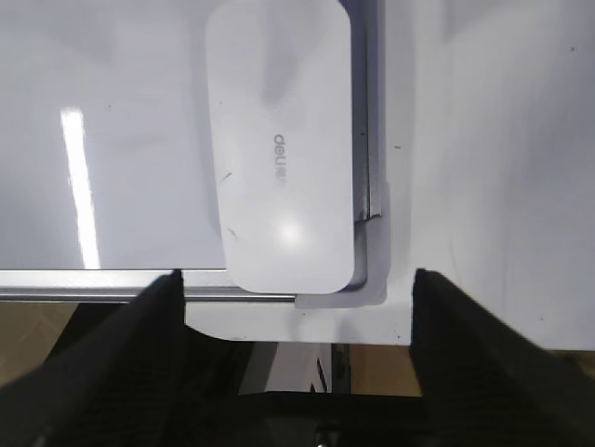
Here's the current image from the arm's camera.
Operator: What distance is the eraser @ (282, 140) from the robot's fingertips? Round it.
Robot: 9cm
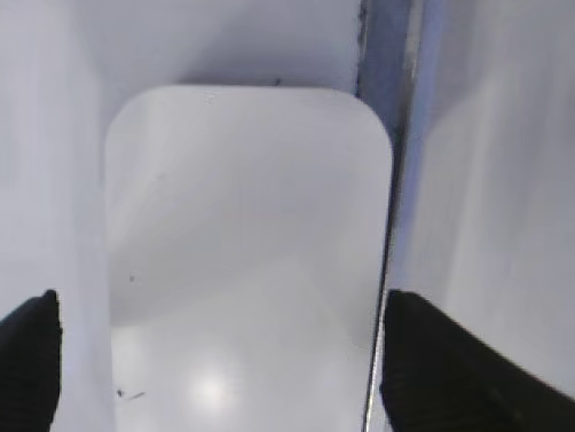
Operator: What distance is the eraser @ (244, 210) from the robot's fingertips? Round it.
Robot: 3cm
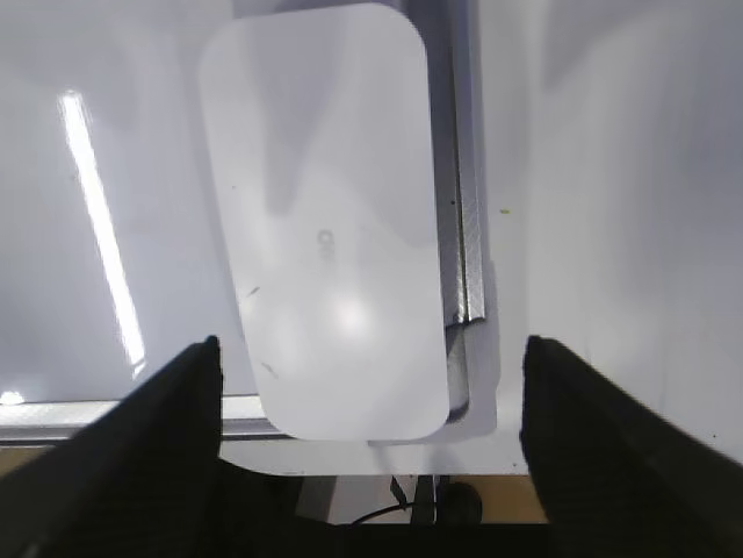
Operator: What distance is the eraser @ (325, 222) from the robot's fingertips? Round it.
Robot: 5cm
